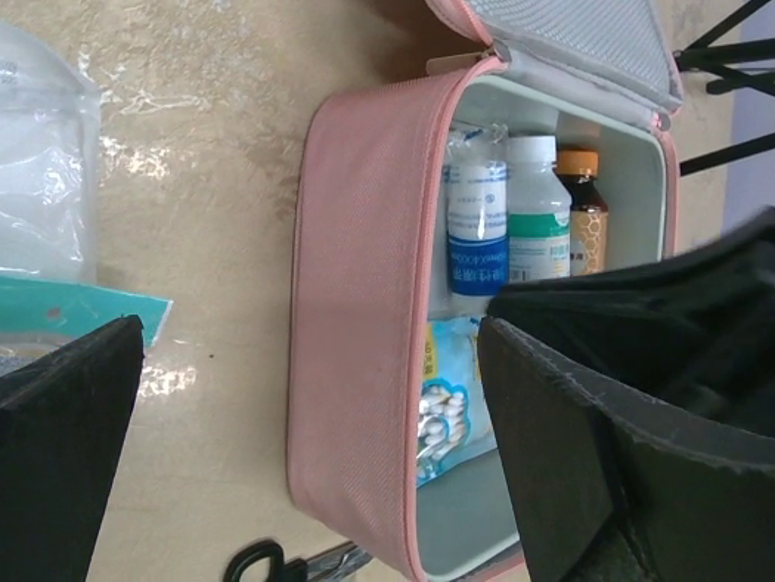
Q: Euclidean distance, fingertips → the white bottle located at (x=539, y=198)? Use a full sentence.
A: The white bottle located at (x=539, y=198) lies roughly 246 mm from the fingertips.
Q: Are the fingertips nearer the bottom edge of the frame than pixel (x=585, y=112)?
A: Yes.
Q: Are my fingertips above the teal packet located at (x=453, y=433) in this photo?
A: Yes.
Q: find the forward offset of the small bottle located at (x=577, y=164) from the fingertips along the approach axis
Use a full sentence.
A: The approach-axis offset between the TCP and the small bottle located at (x=577, y=164) is 210 mm.
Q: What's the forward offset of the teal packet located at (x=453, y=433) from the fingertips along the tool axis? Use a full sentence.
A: Along the gripper's pointing direction, the teal packet located at (x=453, y=433) lies ahead of the fingertips by 53 mm.
